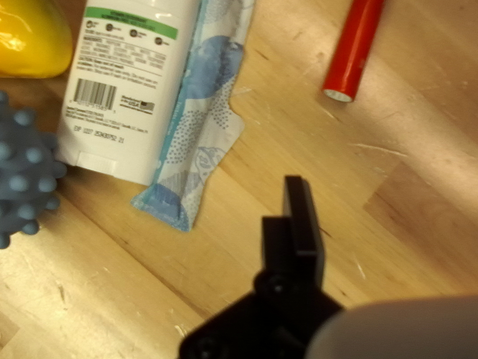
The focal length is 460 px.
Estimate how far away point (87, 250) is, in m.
0.26
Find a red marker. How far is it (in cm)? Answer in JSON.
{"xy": [342, 79], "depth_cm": 24.3}
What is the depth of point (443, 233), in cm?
25.9
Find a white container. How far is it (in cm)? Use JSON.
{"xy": [142, 6], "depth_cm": 22.6}
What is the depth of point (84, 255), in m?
0.26
